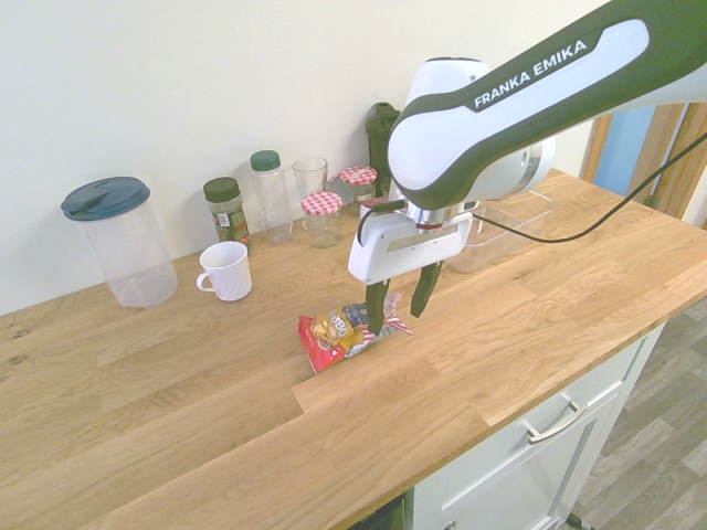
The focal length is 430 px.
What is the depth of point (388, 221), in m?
0.51
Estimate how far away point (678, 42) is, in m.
0.24
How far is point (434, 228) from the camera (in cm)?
53.6
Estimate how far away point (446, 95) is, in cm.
35.2
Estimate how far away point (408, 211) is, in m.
0.51
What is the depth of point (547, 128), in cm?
30.0
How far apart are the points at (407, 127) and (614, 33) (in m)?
0.16
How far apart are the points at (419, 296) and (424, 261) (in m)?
0.08
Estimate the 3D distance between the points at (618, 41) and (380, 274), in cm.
32.8
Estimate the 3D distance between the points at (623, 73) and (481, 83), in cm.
9.6
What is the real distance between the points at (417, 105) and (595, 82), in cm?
14.3
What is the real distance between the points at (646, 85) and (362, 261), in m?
0.32
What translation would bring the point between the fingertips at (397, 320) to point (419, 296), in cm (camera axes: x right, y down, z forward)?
3.4, -3.5, 1.1
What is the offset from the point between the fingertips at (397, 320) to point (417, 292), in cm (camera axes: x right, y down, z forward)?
3.1, -4.1, 1.3
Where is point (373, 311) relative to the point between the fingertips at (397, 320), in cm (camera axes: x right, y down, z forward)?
-3.6, -1.8, -4.8
